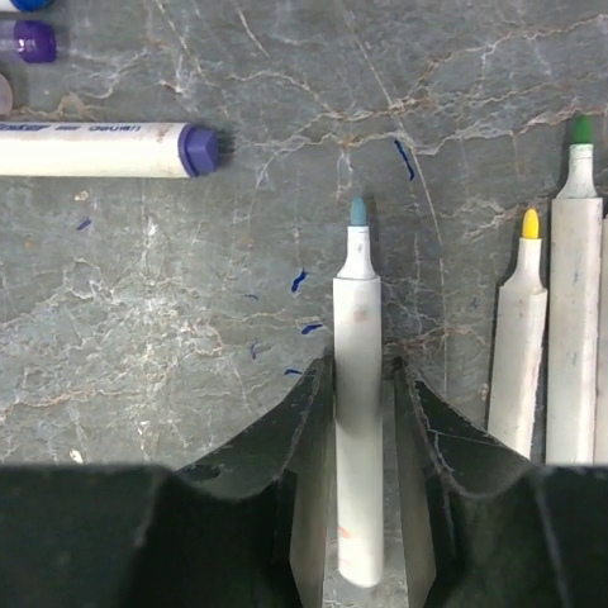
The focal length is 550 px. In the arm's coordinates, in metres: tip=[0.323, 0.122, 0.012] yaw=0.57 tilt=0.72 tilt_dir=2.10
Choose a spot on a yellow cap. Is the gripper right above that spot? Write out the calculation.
Yellow cap: at (532, 214)
Spot straight below the gripper: (365, 367)
Offset right in the image ≈ 0.044 m
Offset up in the image ≈ 0.041 m
Image right, in the arm's axes = (cos(yaw), sin(yaw)) = (cos(0.57), sin(0.57)) = (0.842, 0.540)
Image up, in the arm's axes = (-sin(yaw), cos(yaw)) = (-0.540, 0.842)
Move = offset right × image right + offset up × image up = 0.044 × (0.842, 0.540) + 0.041 × (-0.540, 0.842) = (0.015, 0.058) m
New position = tip + move = (0.323, 0.122) + (0.015, 0.058) = (0.338, 0.180) m
Distance to move = √(0.015² + 0.058²) = 0.060 m
Lined up (within 0.02 m)? 0.060 ≥ 0.02, so no
